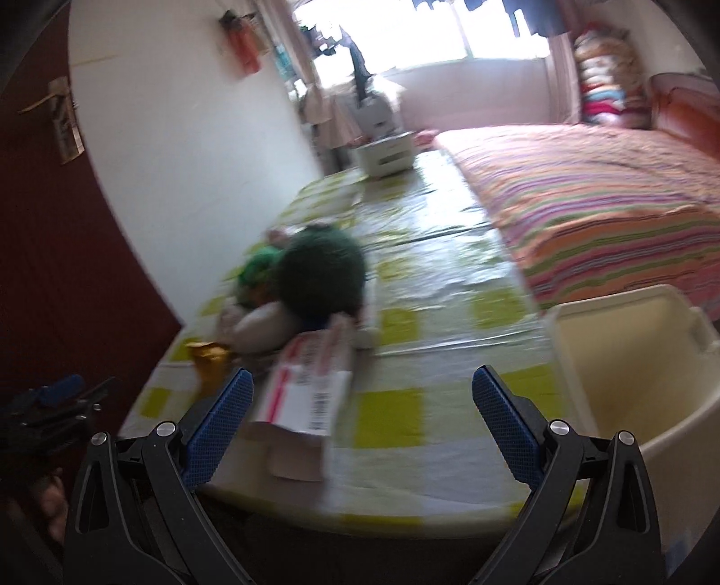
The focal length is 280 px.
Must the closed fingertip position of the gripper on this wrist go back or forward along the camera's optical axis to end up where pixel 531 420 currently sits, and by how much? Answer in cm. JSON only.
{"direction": "back", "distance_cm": 6.3}

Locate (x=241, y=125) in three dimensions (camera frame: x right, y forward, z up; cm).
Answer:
(-50.6, 92.4, 71.2)

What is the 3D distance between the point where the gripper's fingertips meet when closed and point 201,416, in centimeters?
7.8

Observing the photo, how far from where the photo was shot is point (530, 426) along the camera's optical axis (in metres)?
0.064

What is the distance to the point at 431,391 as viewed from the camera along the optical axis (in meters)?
0.210

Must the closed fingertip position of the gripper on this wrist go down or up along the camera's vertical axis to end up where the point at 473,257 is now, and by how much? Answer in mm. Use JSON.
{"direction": "up", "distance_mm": 85}

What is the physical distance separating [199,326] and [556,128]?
1.693 m

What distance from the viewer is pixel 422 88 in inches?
80.54

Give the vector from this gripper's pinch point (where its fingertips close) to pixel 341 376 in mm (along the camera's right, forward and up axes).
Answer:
(-19, 98, -33)

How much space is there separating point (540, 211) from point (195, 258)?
84.0cm

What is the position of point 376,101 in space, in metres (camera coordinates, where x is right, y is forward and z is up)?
(0.107, 1.700, 1.443)

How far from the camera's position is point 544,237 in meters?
0.336

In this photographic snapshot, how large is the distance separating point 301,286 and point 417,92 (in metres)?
2.715

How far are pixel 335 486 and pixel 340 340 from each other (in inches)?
5.01

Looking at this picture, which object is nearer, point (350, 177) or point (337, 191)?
point (337, 191)

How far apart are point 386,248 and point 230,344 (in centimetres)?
26.9

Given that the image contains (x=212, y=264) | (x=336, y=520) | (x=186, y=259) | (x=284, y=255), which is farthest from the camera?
(x=212, y=264)

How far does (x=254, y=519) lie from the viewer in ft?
0.524

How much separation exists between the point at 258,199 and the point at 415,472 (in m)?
1.106

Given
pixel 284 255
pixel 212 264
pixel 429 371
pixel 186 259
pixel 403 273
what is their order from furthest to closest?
pixel 212 264
pixel 186 259
pixel 403 273
pixel 284 255
pixel 429 371

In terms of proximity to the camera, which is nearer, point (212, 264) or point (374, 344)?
point (374, 344)

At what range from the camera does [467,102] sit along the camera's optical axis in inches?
80.98

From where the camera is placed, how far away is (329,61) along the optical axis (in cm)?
157.0

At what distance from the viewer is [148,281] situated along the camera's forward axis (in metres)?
0.390

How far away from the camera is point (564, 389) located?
164mm

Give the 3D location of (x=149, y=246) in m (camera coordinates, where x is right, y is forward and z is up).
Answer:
(-0.534, 0.536, 0.120)

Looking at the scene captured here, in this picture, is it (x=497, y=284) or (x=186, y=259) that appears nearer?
(x=497, y=284)
